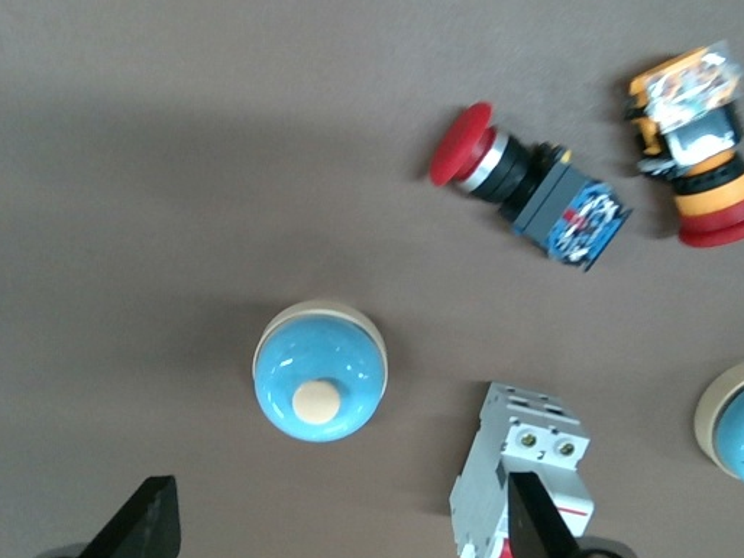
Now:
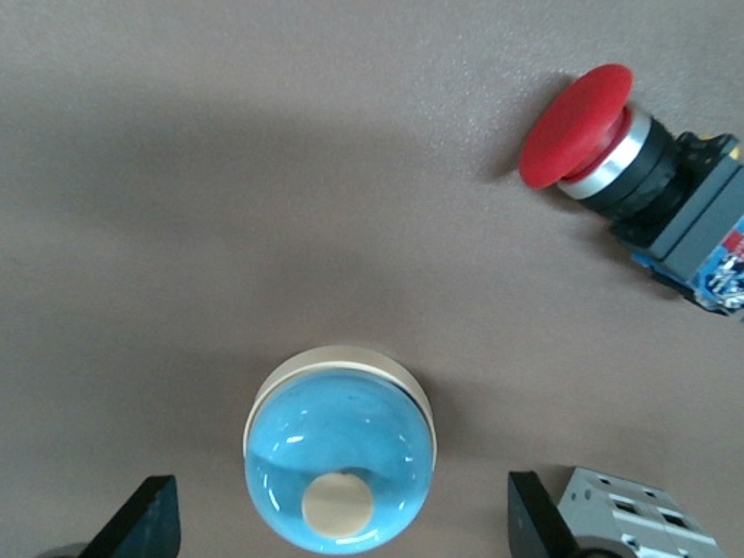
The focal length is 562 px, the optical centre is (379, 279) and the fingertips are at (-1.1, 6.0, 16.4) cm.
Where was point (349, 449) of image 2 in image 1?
[324, 366]
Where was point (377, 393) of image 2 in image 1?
[344, 331]
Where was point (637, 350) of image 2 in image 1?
[527, 295]
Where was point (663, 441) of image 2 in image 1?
[552, 360]
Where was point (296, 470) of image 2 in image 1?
[287, 381]
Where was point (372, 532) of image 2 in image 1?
[341, 420]
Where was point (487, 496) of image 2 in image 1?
[429, 404]
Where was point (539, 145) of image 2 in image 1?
[439, 155]
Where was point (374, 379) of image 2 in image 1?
[342, 321]
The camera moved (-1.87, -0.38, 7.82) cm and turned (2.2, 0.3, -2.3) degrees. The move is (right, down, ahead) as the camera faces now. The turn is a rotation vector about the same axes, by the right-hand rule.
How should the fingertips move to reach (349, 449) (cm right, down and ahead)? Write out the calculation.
In image 1: (324, 366)
Lens distortion: small
Corrected for the turn = (324, 366) rotated by (-2.2, -0.3, 2.3) degrees = (317, 386)
Parallax in y = 386 - 449 = -63 px
Pixels from centre = 386 - 279 = 107 px
Depth = (focal length * move down - pixels from centre * move ahead) / parallax = (562 * (-0.38) - 107 * 7.82) / (-63) = (-213.56 - 836.74) / (-63) = -1050.3 / (-63) = 16.7 cm
Right of the camera = (x - centre x) * depth / focal length = (349 - 379) * 16.7 / 562 = -0.9 cm
Down from the camera = (y - centre y) * depth / focal length = (449 - 279) * 16.7 / 562 = 5.1 cm
From the fingertips = (right, down, depth) - fingertips = (-0.9, 5.1, 16.7) - (-1.1, 6.0, 16.4) = (0.2, -0.9, 0.3) cm
Would closing now pinch that exact spot? yes
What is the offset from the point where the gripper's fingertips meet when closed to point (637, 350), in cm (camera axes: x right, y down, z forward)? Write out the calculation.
In image 1: (527, 295)
Lens distortion: small
Corrected for the turn = (527, 295) rotated by (-2.2, -0.3, 2.3) degrees = (523, 322)
Parallax in x = 523 - 637 = -114 px
Pixels from centre = 523 - 379 = 144 px
Depth = (focal length * move right - pixels from centre * move ahead) / parallax = (562 * (-1.87) - 144 * 7.82) / (-114) = (-1050.94 - 1126.08) / (-114) = -2177.02 / (-114) = 19.1 cm
Right of the camera = (x - centre x) * depth / focal length = (637 - 379) * 19.1 / 562 = 8.8 cm
Down from the camera = (y - centre y) * depth / focal length = (350 - 279) * 19.1 / 562 = 2.4 cm
From the fingertips = (right, down, depth) - fingertips = (8.8, 2.4, 19.1) - (-1.1, 6.0, 16.4) = (9.9, -3.6, 2.7) cm
Would closing now pinch that exact spot? no
